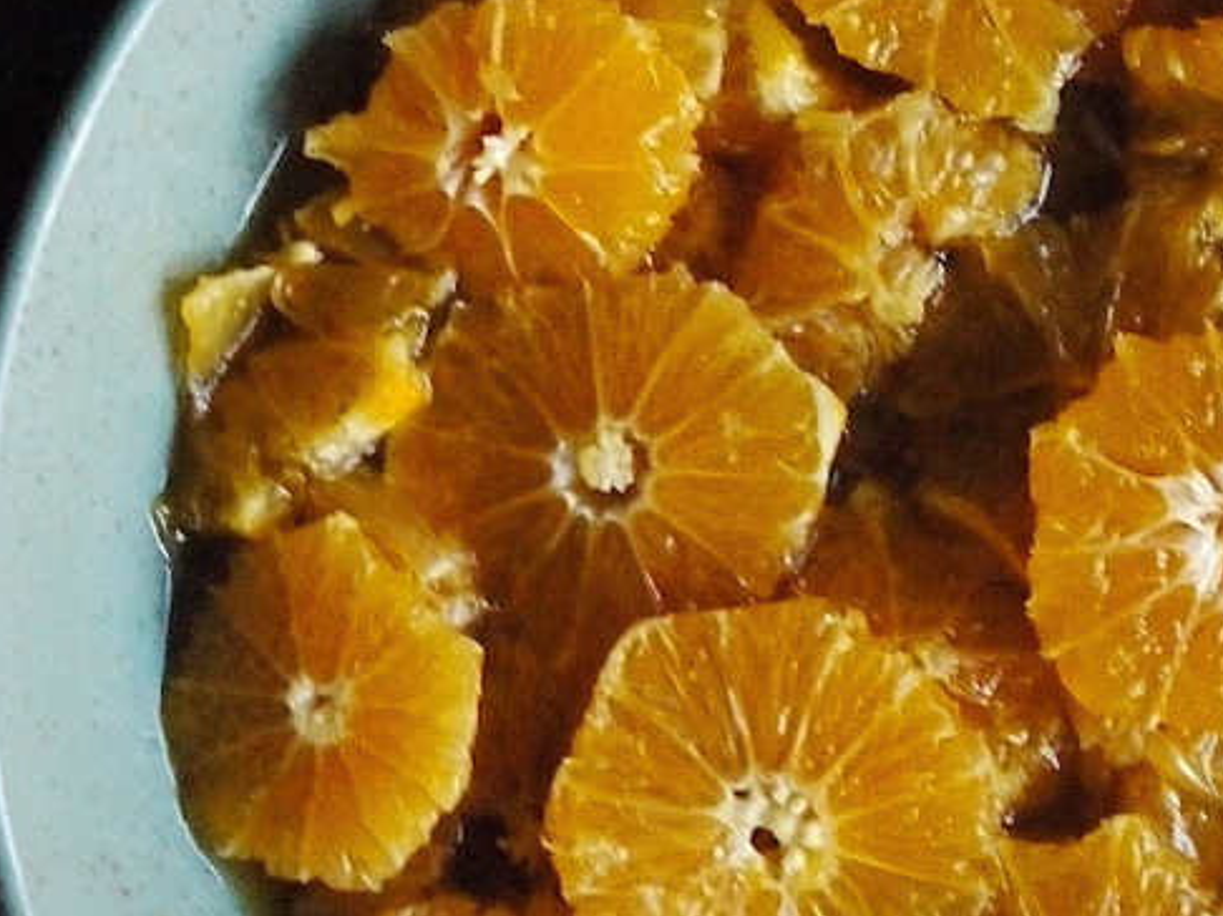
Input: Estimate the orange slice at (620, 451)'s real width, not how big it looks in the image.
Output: 2 inches
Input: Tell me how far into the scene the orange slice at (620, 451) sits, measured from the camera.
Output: 19 inches
